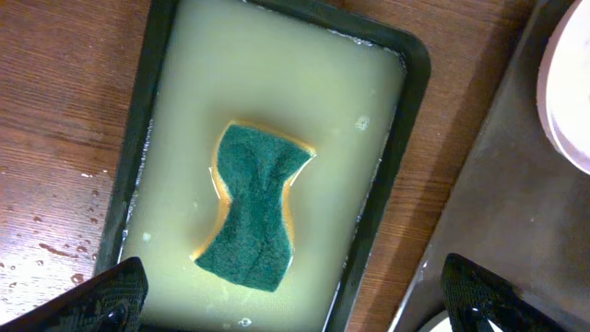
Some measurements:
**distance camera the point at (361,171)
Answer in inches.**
roughly 9.9 in

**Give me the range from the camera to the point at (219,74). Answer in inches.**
roughly 9.1 in

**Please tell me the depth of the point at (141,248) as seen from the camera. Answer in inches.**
roughly 9.7 in

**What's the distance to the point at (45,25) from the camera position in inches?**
roughly 8.8 in

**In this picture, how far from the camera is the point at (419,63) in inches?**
roughly 9.2 in

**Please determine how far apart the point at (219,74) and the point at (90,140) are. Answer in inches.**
roughly 4.6 in

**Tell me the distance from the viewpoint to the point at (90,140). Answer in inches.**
roughly 9.3 in

